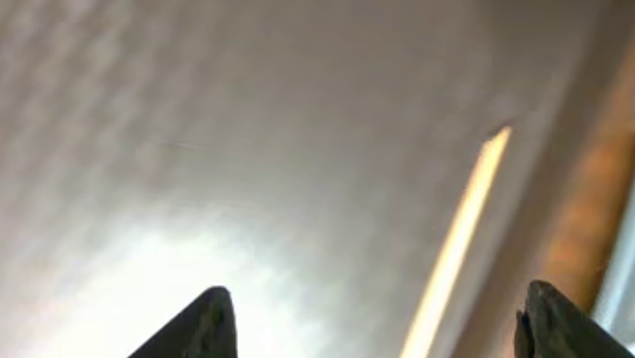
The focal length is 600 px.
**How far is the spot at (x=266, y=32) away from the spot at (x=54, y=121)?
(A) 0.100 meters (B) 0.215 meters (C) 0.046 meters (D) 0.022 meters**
A

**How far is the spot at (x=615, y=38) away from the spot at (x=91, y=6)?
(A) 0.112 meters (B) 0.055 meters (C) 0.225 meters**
C

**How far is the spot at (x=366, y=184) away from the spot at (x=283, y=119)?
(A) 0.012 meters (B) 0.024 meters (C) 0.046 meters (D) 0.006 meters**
C

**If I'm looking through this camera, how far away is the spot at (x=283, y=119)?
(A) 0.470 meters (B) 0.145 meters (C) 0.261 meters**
C

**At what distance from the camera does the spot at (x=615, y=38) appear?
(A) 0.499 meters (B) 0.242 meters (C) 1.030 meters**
B

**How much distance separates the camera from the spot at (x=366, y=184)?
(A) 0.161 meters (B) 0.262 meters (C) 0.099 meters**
B

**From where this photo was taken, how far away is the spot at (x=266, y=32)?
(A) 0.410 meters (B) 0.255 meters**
B

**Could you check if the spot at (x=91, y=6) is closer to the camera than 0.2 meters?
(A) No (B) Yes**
A

